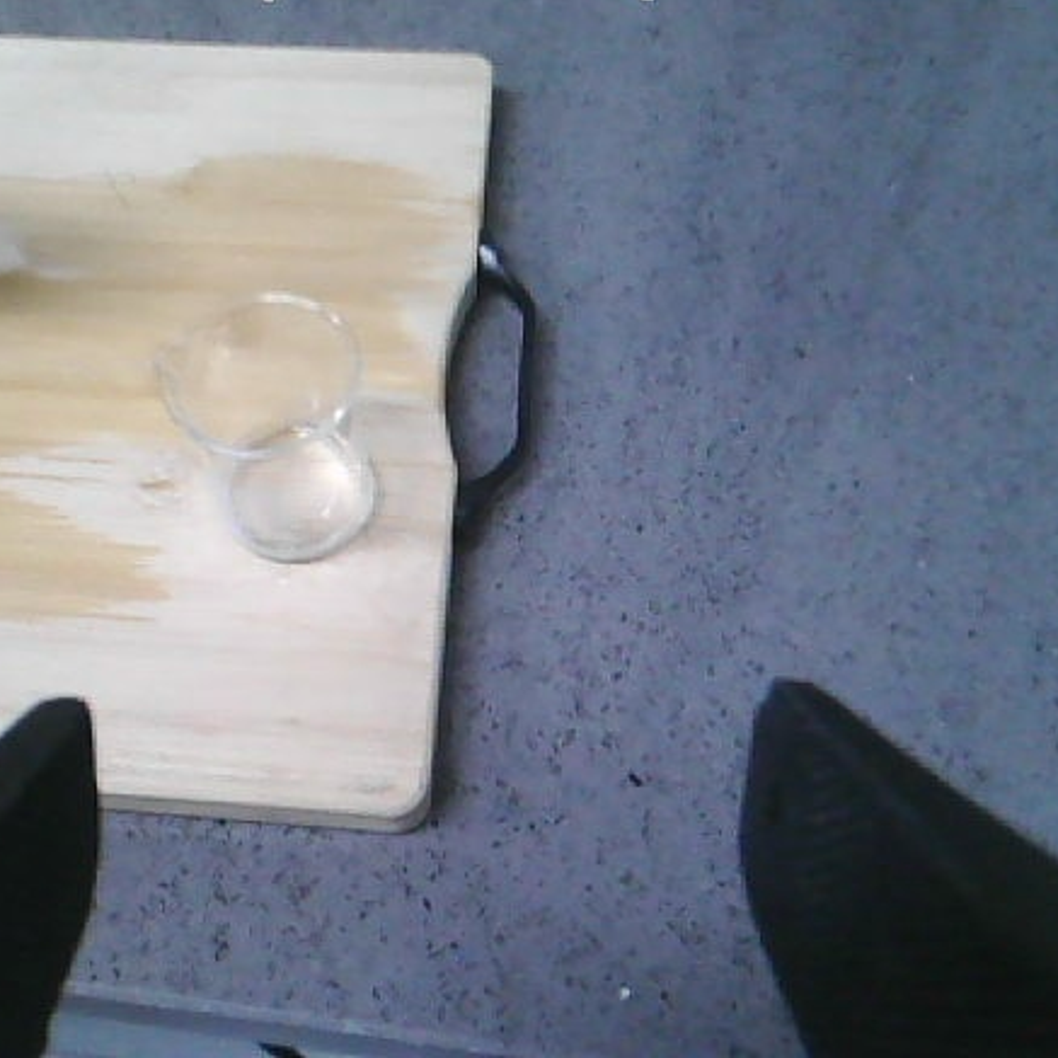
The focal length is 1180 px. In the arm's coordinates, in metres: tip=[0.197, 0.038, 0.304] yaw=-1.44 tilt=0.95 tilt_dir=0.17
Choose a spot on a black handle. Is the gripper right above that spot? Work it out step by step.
Black handle: at (497, 391)
Where the gripper would land: (503, 1045)
Offset right in the image ≈ 0.011 m
Offset up in the image ≈ 0.185 m
Image right, in the arm's axes = (cos(yaw), sin(yaw)) = (cos(-1.44), sin(-1.44)) = (0.130, -0.991)
Image up, in the arm's axes = (-sin(yaw), cos(yaw)) = (0.991, 0.130)
Move = offset right · image right + offset up · image up = 0.011 · (0.130, -0.991) + 0.185 · (0.991, 0.130) = (0.185, 0.013) m
New position = tip + move = (0.197, 0.038) + (0.185, 0.013) = (0.382, 0.051) m
Distance to move = √(0.185² + 0.013²) = 0.185 m
Lined up (within 0.02 m)? 0.185 ≥ 0.02, so no
